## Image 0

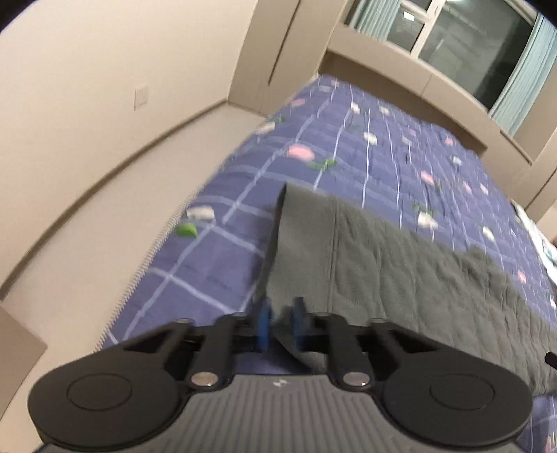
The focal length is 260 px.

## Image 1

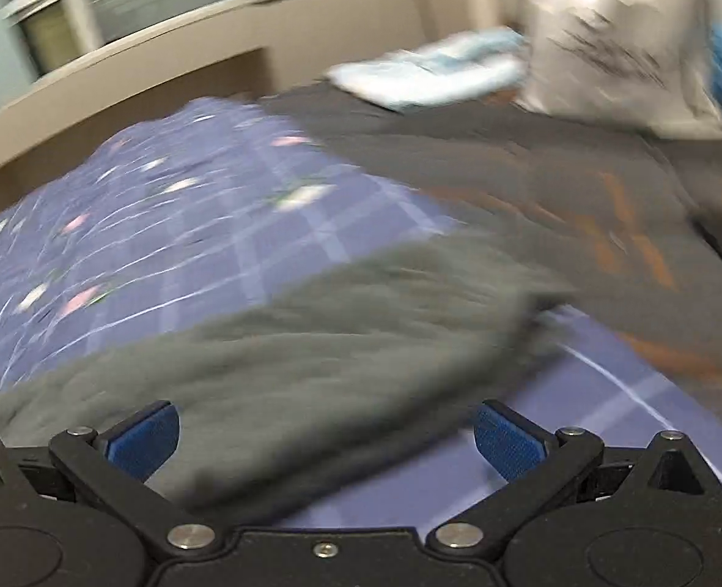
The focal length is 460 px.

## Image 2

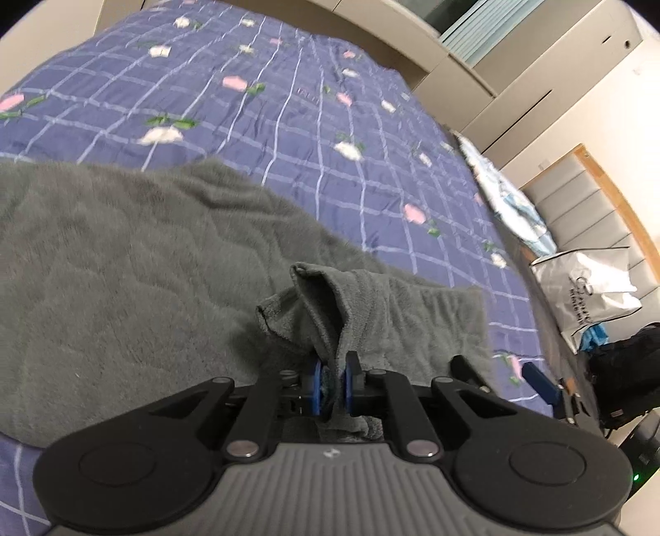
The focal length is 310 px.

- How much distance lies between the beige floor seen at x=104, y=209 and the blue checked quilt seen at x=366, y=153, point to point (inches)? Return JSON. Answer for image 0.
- {"estimate_in": 36.7}
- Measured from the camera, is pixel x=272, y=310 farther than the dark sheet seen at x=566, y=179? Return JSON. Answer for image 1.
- {"estimate": false}
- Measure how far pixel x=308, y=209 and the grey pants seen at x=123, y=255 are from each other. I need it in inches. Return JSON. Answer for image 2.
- {"estimate_in": 8.0}
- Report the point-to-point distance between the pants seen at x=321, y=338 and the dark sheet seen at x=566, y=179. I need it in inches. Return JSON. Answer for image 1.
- {"estimate_in": 13.5}
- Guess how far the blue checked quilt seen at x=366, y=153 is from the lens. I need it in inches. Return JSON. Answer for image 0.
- {"estimate_in": 18.9}
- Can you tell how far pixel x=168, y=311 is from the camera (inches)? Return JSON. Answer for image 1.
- {"estimate_in": 12.8}
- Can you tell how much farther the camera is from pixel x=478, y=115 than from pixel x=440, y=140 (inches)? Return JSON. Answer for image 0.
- {"estimate_in": 10.8}
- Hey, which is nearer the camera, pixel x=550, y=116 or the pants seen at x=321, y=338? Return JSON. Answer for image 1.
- {"estimate": "pants seen at x=321, y=338"}
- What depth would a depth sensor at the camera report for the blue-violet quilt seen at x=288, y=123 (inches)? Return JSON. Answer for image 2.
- {"estimate_in": 15.9}
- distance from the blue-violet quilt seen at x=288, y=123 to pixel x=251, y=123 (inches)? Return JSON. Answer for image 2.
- {"estimate_in": 2.8}
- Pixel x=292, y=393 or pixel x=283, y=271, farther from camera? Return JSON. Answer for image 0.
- {"estimate": "pixel x=283, y=271"}
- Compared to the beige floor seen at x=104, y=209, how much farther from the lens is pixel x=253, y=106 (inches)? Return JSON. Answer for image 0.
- {"estimate_in": 34.0}
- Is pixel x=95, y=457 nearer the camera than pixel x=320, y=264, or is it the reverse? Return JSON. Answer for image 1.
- {"estimate": "pixel x=95, y=457"}
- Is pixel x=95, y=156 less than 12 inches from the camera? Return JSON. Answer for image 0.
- {"estimate": false}
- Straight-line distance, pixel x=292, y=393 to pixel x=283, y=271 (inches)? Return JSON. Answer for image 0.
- {"estimate_in": 5.7}
